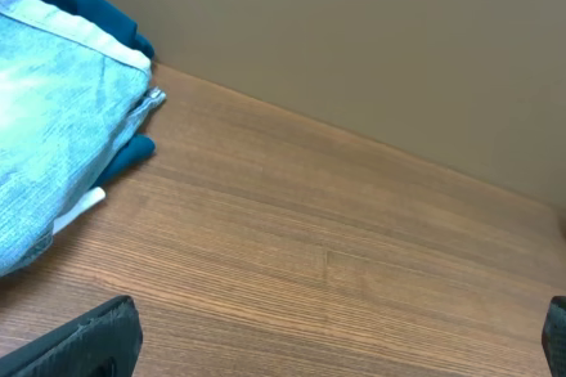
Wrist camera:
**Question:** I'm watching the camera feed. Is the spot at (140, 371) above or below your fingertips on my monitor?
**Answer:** Below

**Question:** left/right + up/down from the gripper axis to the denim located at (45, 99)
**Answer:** Left: 25.5cm; down: 2.8cm

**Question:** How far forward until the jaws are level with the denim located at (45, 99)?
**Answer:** 26.9cm

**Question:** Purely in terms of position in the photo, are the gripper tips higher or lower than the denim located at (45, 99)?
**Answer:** Lower

